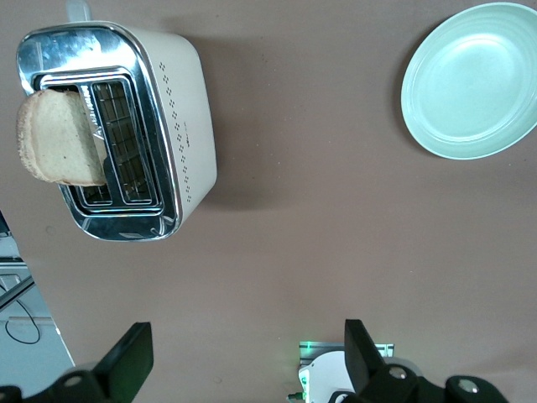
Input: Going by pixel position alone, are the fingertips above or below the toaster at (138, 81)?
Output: below
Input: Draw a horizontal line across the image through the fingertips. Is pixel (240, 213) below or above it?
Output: above
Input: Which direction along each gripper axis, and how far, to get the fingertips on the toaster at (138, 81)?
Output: left: 127 mm, up: 174 mm, forward: 185 mm
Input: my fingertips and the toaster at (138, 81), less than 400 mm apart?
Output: yes
